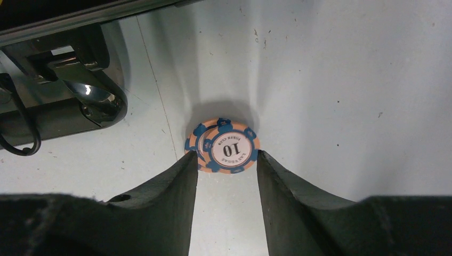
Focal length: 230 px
The breadth of the orange-and-blue striped poker chip at (231, 144) is about forty-one millimetres.
The scene depth at the orange-and-blue striped poker chip at (231, 144) is one hundred fifty-eight millimetres.
